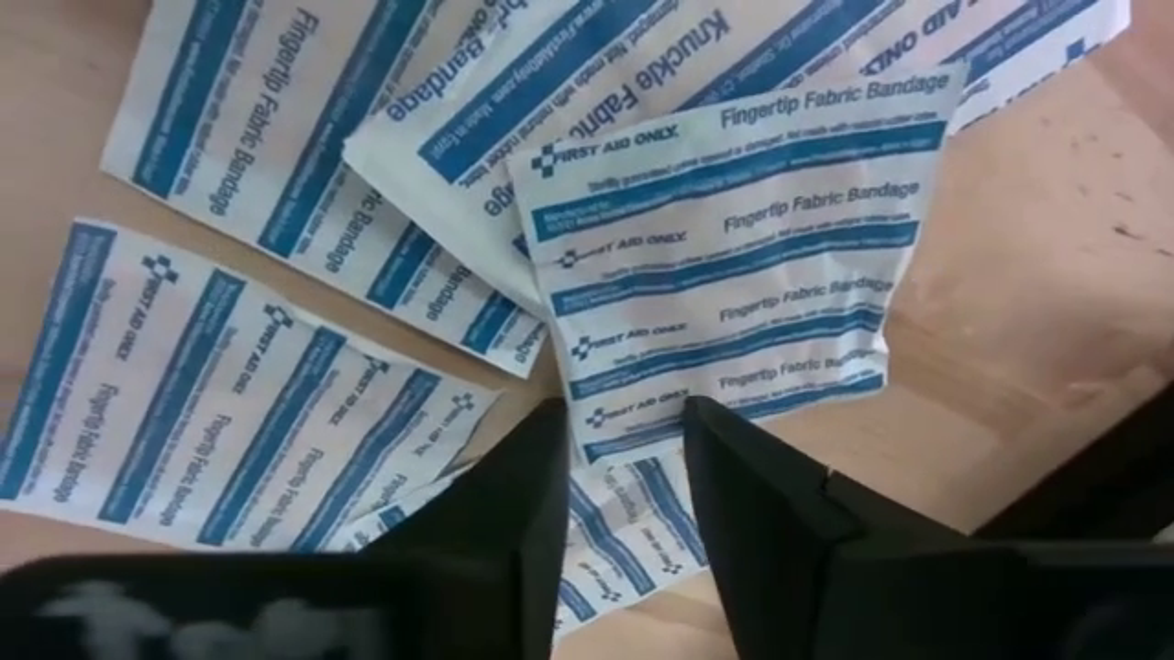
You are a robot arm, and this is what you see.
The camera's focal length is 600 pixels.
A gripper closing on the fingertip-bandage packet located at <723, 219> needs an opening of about 5.8 centimeters.
